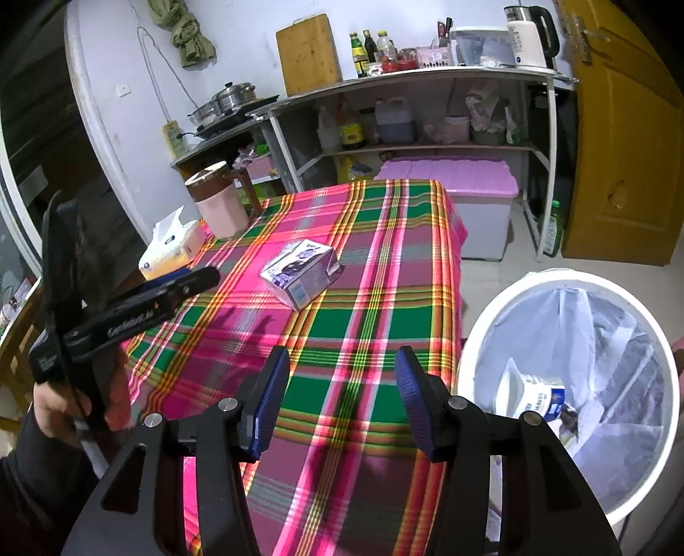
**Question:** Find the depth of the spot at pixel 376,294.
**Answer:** 0.261 meters

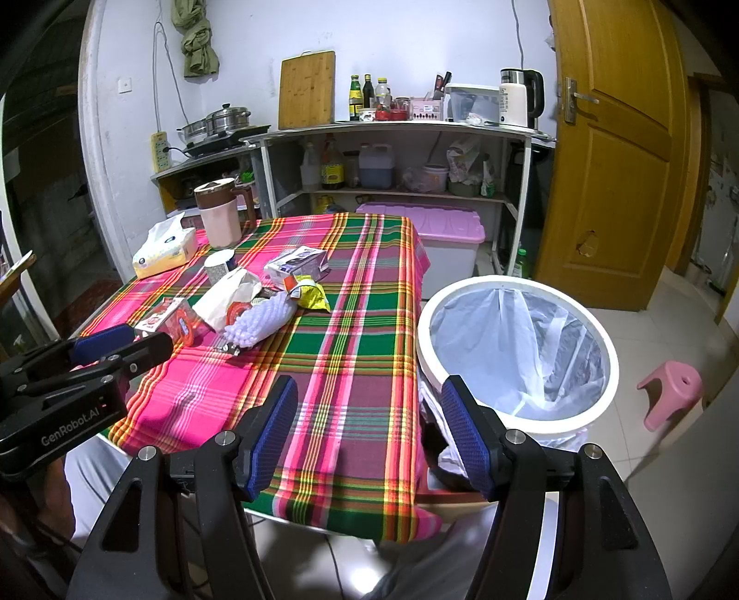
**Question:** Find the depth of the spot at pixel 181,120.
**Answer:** 1.125 meters

